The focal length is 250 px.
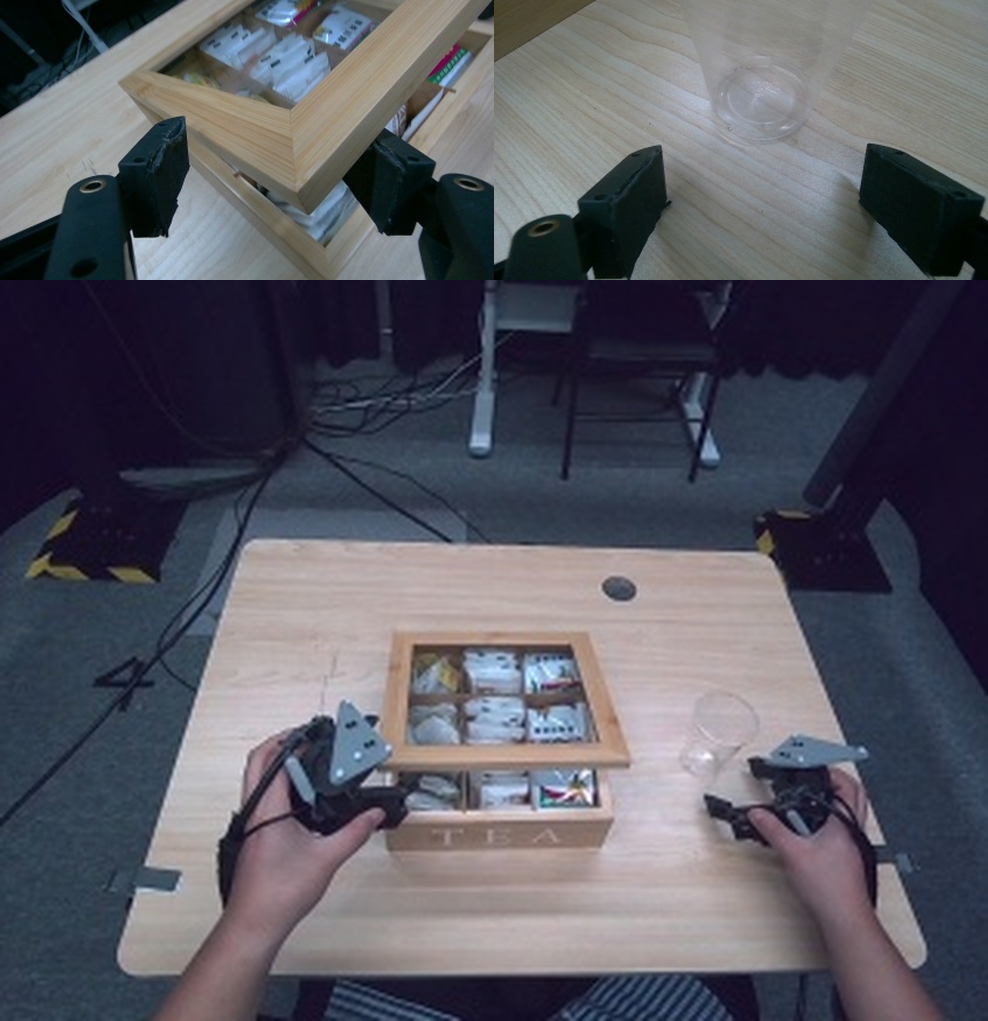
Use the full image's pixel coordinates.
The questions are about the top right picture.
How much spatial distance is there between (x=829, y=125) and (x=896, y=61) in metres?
0.06

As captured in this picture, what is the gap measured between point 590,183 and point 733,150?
0.06 meters

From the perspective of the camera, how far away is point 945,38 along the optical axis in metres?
0.15

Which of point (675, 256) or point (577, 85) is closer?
point (675, 256)

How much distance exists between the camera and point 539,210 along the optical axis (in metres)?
0.10

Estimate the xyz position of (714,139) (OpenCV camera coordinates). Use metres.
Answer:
(-0.011, -0.001, 0.114)

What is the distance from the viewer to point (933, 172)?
0.07 m

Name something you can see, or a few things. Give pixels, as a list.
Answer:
- clear cup [768,76]

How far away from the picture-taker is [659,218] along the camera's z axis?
3.67 inches

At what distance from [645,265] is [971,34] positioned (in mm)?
211

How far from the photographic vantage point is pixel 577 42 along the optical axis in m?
0.14

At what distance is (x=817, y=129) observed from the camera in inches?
4.62

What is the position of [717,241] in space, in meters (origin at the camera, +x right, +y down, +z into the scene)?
(-0.008, 0.037, 0.093)

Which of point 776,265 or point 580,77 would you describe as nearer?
point 776,265

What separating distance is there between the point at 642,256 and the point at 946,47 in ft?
0.62

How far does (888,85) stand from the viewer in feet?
0.43

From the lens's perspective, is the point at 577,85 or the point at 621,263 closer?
the point at 621,263

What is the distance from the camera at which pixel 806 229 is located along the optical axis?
0.10 metres
